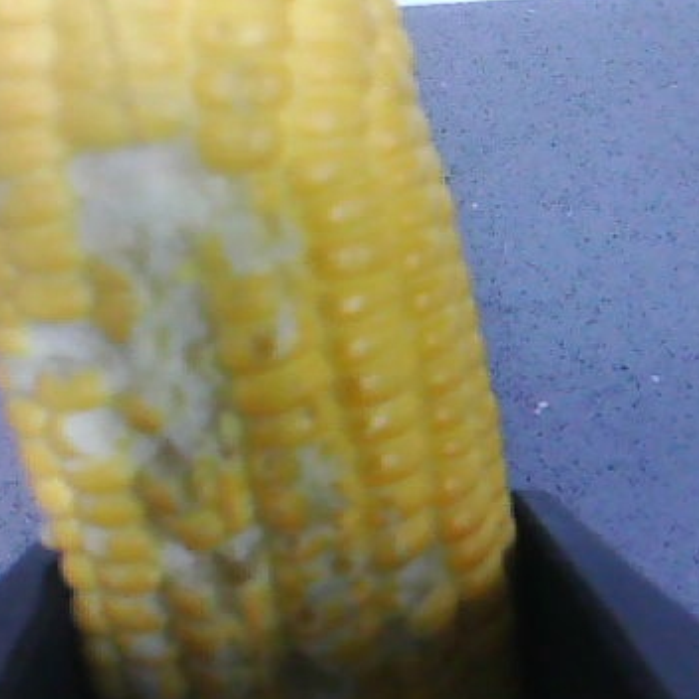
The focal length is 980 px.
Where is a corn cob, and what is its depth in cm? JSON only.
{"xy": [205, 215], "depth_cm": 9.0}
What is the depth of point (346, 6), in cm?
9.2
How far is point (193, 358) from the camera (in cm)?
9.4
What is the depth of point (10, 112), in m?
0.089
